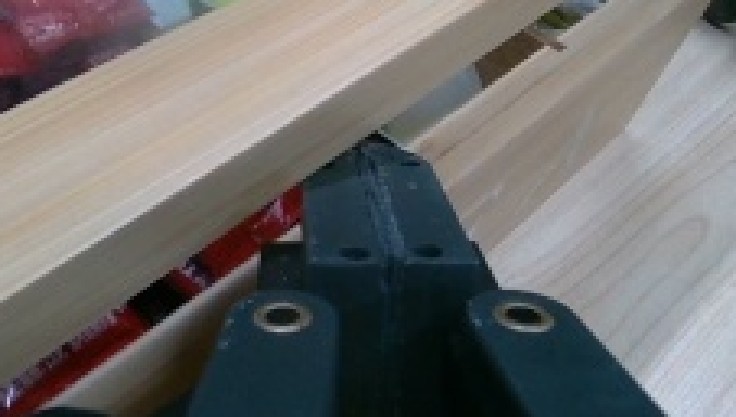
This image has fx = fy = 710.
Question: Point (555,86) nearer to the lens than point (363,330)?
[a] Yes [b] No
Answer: b

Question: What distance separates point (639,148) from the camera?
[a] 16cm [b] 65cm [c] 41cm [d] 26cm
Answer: d

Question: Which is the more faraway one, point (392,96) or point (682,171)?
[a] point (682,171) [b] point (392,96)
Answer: a

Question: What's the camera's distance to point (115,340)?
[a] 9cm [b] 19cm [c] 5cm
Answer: a

